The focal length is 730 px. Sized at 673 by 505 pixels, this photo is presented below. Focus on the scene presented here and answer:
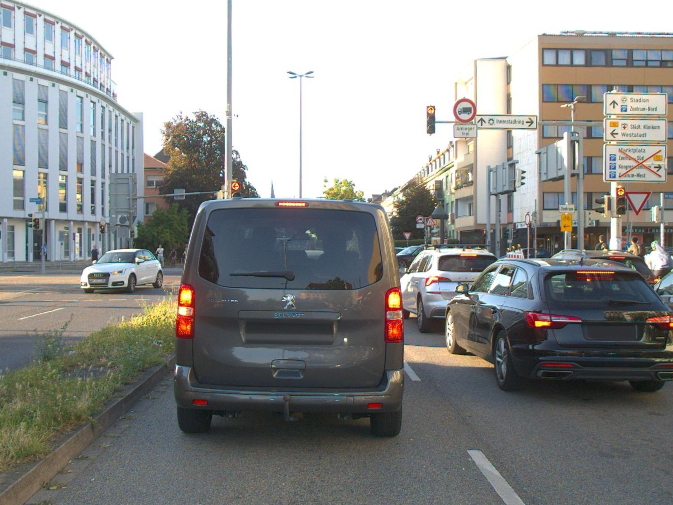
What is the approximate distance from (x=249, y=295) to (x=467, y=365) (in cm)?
510

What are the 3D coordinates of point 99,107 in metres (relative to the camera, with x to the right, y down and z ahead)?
(-23.31, -13.55, 70.60)

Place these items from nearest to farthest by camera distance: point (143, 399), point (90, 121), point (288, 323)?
point (288, 323)
point (143, 399)
point (90, 121)

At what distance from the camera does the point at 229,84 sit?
69.3ft

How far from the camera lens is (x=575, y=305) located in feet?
24.4

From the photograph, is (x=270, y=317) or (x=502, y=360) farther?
(x=502, y=360)

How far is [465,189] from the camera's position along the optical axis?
70448mm

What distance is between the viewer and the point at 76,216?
6631cm

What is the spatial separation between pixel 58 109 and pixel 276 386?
64688mm

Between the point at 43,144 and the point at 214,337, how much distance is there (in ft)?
206

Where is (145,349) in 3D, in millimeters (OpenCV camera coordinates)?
(-2113, 1022, 8015)

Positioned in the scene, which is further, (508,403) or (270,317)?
(508,403)

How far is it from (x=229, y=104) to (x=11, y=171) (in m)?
45.3

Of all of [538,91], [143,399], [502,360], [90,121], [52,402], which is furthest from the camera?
[90,121]

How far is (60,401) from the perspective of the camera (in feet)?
18.7

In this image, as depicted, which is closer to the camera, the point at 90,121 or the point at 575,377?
the point at 575,377

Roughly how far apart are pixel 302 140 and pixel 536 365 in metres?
49.5

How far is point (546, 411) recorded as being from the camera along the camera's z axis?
7.30 meters

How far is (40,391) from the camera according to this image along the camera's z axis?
6656 mm

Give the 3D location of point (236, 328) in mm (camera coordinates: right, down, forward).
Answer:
(-758, 547, 5478)

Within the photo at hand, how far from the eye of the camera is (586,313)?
24.3ft

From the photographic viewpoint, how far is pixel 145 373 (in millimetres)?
7979

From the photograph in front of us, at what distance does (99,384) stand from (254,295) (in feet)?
8.28
